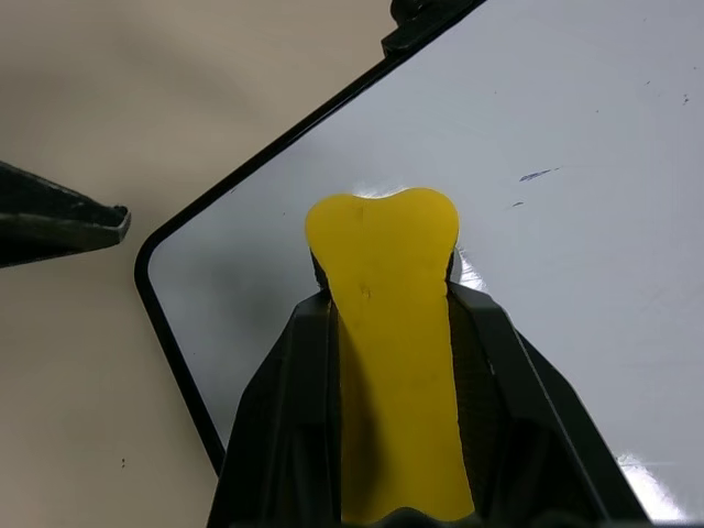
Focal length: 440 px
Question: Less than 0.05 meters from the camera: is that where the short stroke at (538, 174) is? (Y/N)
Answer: N

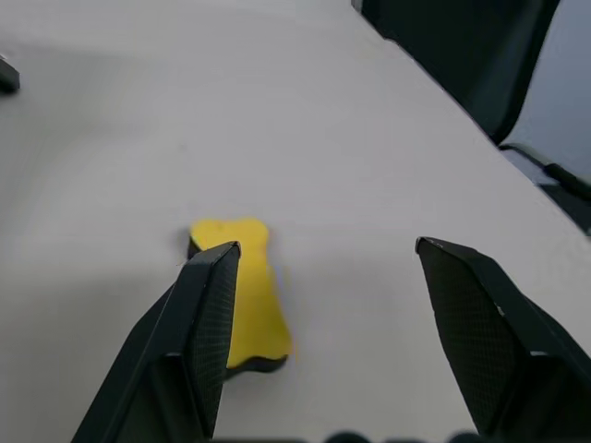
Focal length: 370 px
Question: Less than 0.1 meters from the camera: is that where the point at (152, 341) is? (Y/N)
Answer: Y

